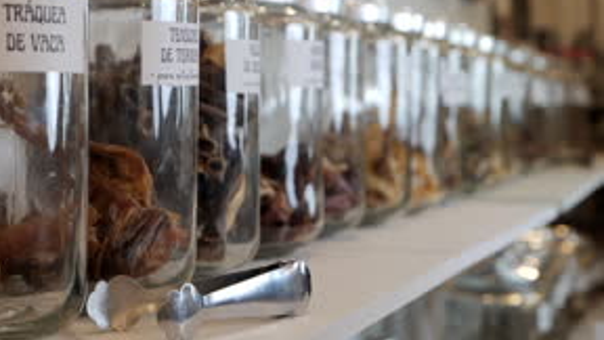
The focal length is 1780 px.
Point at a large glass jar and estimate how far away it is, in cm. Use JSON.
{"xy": [139, 103], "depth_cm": 121.7}
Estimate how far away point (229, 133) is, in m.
1.344
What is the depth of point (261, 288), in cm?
118.9
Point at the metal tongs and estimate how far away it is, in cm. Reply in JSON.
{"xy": [204, 299], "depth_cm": 115.6}
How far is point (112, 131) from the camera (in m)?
1.211
